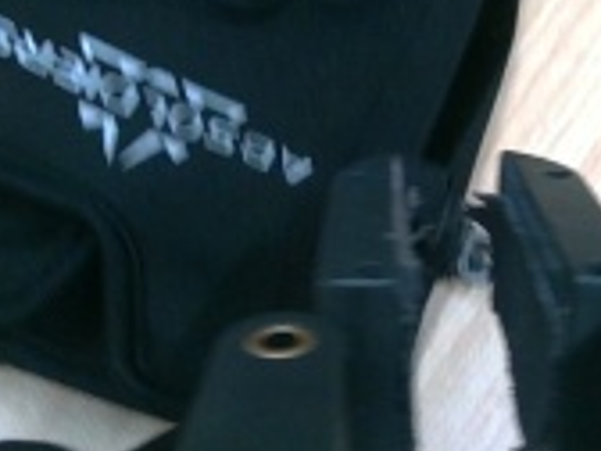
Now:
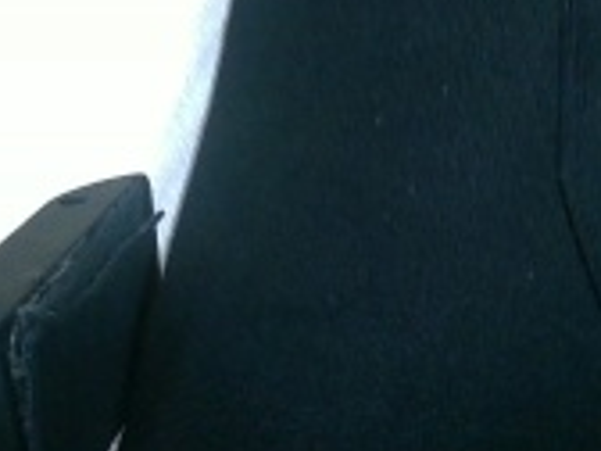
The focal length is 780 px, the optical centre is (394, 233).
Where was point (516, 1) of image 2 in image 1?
out of view
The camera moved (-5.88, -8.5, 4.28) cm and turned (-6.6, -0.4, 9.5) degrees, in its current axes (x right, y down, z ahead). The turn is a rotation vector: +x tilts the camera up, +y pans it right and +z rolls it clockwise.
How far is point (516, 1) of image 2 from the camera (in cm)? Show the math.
Match in image 1: out of view, so can't triangulate
Depth by eye ~ 11.8 cm
